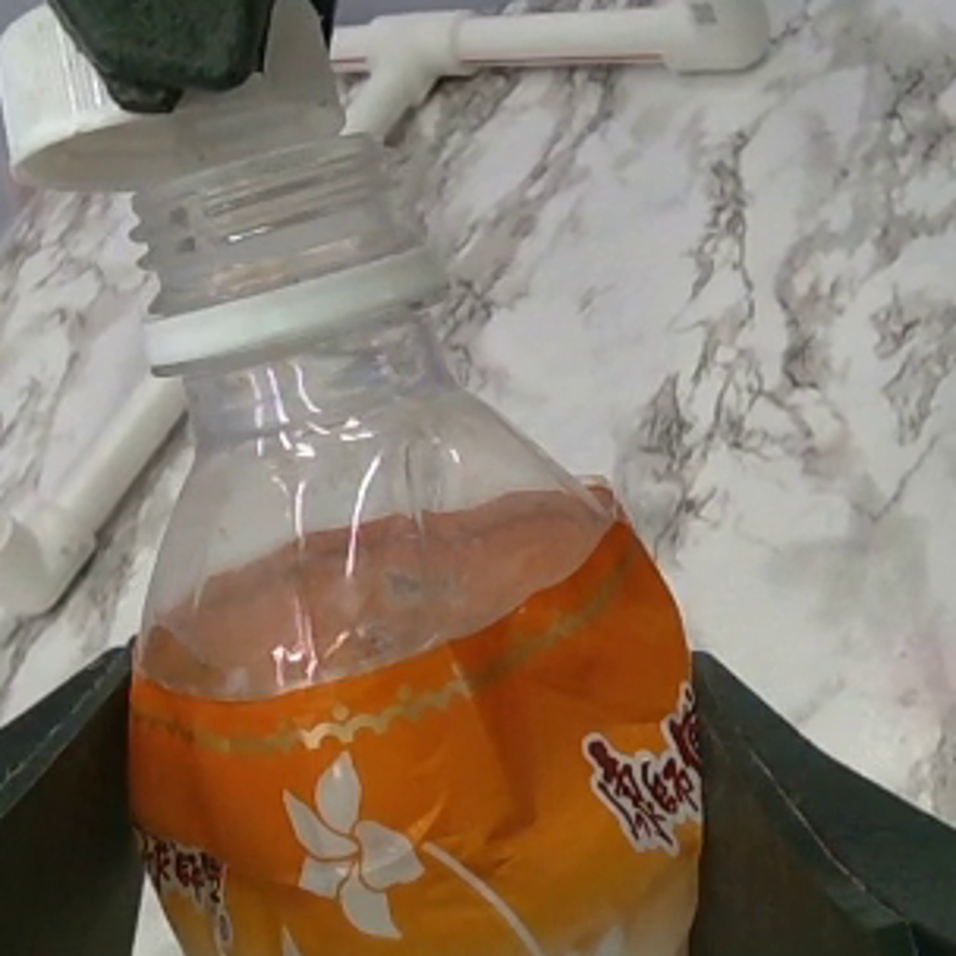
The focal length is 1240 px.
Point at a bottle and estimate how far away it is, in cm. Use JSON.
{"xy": [419, 797], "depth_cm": 10.0}
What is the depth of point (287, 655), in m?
0.11
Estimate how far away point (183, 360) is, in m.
0.11
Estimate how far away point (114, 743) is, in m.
0.13
